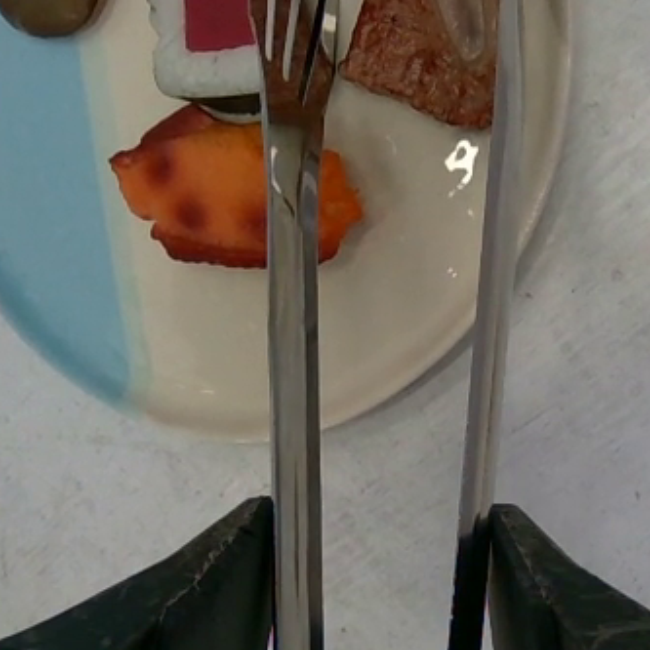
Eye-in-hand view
> Along the approach axis, how far is the plate at 161,336 ahead of the jaws (millimeters)?
96 millimeters
> How much lateral travel brings the tool tip in line with the plate at 161,336 (millimeters)?
74 millimeters left
> Sideways adjustment for the food at 192,180 (millimeters)?
53 millimeters left
